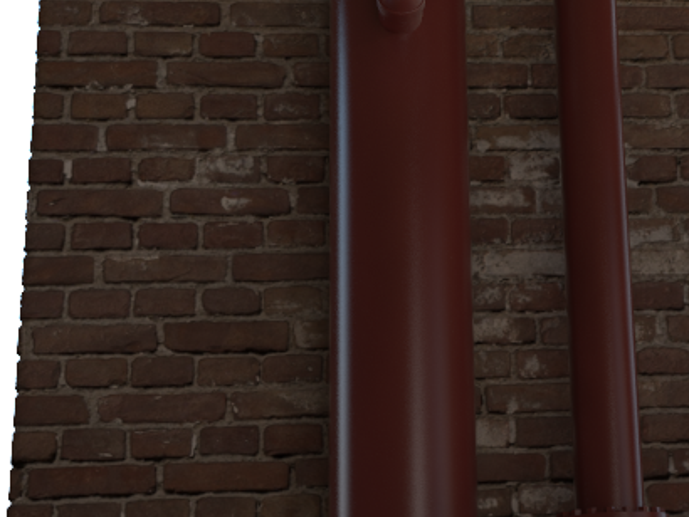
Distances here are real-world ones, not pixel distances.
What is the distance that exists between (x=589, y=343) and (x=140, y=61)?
3.54 ft

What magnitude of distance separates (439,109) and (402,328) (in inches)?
16.4

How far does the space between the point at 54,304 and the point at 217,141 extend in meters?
0.44

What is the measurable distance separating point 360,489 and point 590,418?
421mm

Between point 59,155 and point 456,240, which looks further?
point 59,155

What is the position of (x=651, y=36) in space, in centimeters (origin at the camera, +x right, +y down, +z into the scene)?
(63, -47, 303)

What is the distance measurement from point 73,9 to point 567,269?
44.8 inches

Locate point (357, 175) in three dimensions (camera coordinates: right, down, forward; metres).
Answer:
(0.02, -0.15, 2.66)

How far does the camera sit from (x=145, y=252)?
294cm

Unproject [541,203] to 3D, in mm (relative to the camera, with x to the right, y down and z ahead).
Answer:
(393, -109, 2941)

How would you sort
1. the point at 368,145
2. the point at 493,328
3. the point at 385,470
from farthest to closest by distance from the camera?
the point at 493,328
the point at 368,145
the point at 385,470

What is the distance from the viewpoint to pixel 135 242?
2941 mm

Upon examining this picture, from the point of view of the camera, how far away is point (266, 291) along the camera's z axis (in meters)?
2.90

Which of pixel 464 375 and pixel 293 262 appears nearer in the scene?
pixel 464 375

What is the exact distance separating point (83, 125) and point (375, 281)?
2.48 feet

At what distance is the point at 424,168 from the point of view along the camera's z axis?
264 cm

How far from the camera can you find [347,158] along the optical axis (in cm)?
269

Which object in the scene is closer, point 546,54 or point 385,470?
point 385,470

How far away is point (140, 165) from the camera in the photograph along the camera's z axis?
2.98 meters

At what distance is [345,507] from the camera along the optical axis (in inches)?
99.5

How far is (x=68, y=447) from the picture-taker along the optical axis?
112 inches

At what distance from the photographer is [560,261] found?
2.91m

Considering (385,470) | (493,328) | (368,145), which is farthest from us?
(493,328)
